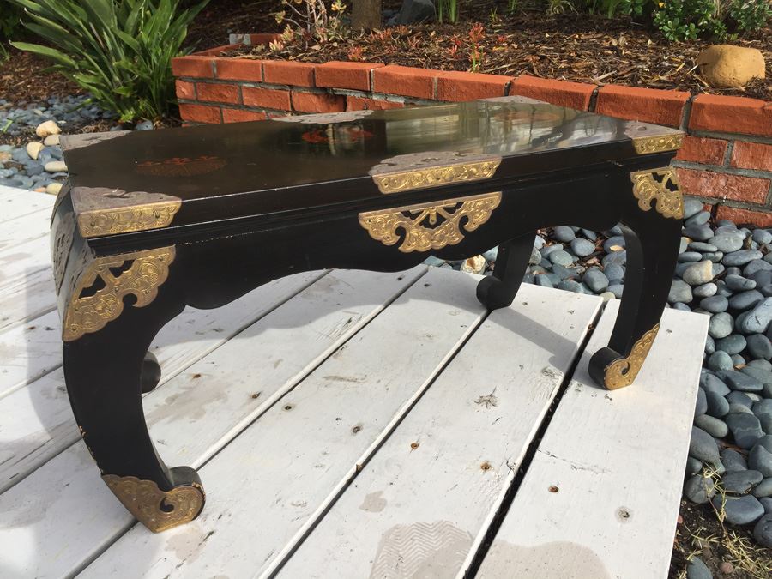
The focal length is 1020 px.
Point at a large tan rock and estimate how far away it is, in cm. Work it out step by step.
Pixel: (731, 65)
Edges: (696, 63), (763, 65)
Apparent size = sqrt((763 - 696)^2 + (65 - 63)^2) = 67 px
True size ≈ 14.9 cm
Distance from the camera = focal length * true size / apparent size = 1020 * 14.9 / 67 = 226.8 cm
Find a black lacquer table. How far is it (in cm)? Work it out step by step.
Pixel: (330, 217)
Edges: (60, 298), (673, 153)
Apparent size = sqrt((673 - 60)^2 + (298 - 153)^2) = 630 px
True size ≈ 80.2 cm
Distance from the camera = focal length * true size / apparent size = 1020 * 80.2 / 630 = 129.8 cm
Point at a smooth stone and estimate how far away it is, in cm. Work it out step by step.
Pixel: (739, 509)
Edges: (713, 503), (763, 513)
Apparent size = sqrt((763 - 713)^2 + (513 - 503)^2) = 51 px
True size ≈ 7.5 cm
Distance from the camera = focal length * true size / apparent size = 1020 * 7.5 / 51 = 150.0 cm
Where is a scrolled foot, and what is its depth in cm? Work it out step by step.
Pixel: (159, 499)
Edges: (113, 493), (203, 502)
Apparent size = sqrt((203 - 113)^2 + (502 - 493)^2) = 90 px
True size ≈ 11.6 cm
Distance from the camera = focal length * true size / apparent size = 1020 * 11.6 / 90 = 131.5 cm
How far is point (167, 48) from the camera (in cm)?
311.9
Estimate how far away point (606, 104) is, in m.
2.214
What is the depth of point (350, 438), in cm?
147.5
